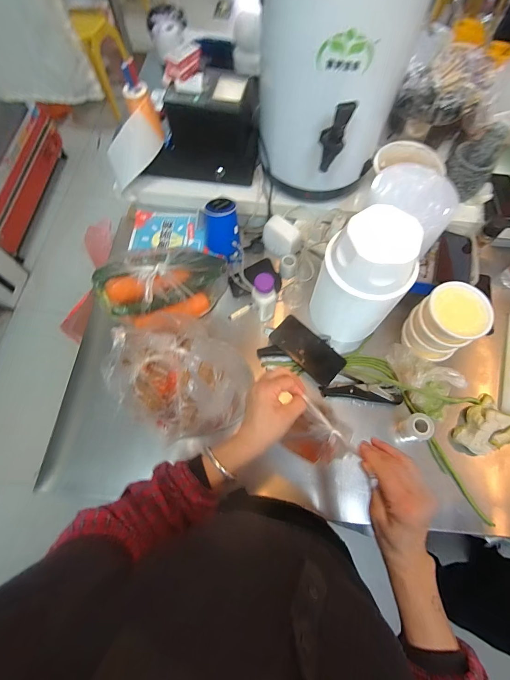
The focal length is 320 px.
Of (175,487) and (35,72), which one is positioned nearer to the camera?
(175,487)

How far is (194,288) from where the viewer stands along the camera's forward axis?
0.719 metres

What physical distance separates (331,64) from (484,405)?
72.0 centimetres

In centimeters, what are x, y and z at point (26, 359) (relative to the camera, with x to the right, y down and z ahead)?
(-123.6, 10.7, 173.3)

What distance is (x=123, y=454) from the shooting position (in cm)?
137.9

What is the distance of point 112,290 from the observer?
2.235 ft

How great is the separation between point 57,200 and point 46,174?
6.84 inches

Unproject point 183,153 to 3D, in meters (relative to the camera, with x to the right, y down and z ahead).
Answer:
(-0.169, -0.441, 0.755)

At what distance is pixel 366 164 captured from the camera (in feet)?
2.391

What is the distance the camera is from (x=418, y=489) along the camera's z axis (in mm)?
355

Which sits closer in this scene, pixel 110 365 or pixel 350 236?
pixel 110 365

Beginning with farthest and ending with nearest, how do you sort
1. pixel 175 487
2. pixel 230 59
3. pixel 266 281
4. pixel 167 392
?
pixel 230 59 → pixel 266 281 → pixel 167 392 → pixel 175 487

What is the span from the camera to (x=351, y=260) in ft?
1.711

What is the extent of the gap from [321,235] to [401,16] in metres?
0.398

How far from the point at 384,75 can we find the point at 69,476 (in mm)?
1623

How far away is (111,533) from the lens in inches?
13.35

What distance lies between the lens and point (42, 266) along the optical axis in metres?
1.789

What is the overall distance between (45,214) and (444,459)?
92.75 inches

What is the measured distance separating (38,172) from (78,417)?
1557mm

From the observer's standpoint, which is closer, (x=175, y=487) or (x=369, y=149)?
(x=175, y=487)

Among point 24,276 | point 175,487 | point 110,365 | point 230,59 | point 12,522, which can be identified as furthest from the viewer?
point 24,276

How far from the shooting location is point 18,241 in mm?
1822

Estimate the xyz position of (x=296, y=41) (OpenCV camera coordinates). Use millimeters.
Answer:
(70, -499, 530)
